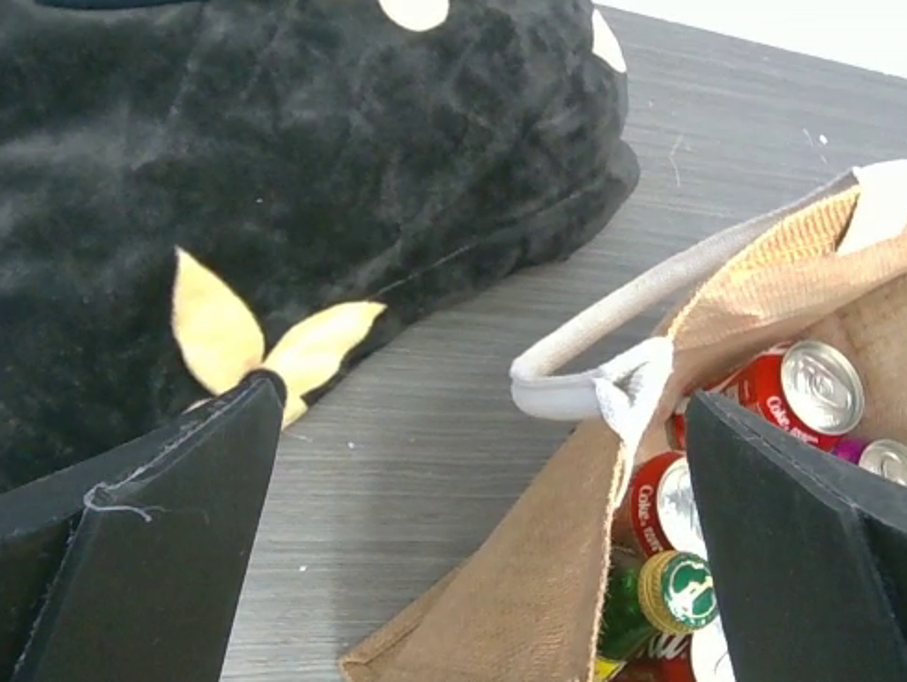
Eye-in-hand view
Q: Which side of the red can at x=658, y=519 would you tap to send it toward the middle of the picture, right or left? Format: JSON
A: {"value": "right"}
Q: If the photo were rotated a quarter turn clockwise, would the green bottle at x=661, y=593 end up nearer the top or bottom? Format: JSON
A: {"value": "bottom"}
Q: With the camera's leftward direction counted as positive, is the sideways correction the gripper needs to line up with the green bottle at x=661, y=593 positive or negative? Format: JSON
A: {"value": "negative"}
